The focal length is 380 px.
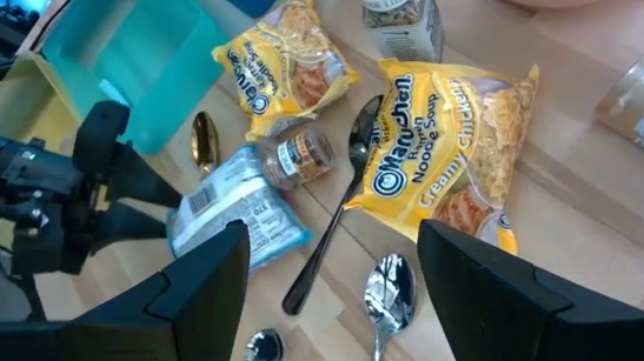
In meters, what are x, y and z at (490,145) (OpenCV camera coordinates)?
(0.109, -0.023, 0.252)

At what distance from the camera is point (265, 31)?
367mm

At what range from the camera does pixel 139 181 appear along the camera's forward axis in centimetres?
33.7

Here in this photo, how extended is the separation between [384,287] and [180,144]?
0.955 ft

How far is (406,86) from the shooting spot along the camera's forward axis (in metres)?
0.274

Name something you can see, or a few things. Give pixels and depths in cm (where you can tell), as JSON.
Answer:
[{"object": "packet", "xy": [236, 213]}, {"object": "noodle soup bag", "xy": [450, 144], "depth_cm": 25.4}, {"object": "black spoon", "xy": [338, 207]}]

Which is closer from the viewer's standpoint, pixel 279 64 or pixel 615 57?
pixel 615 57

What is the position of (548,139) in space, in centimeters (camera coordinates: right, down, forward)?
(16.3, -3.0, 28.2)

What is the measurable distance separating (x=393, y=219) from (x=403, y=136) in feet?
0.199

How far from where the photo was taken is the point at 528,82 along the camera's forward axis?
269mm

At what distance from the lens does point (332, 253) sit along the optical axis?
333 millimetres

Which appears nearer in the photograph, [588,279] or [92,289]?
[588,279]

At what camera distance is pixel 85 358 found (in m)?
0.038

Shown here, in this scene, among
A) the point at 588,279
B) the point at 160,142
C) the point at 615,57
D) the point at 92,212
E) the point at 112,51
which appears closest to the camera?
the point at 588,279

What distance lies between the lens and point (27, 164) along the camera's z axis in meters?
0.301

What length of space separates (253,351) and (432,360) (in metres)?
0.145

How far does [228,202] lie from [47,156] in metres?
0.156

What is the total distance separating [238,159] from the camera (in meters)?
0.361
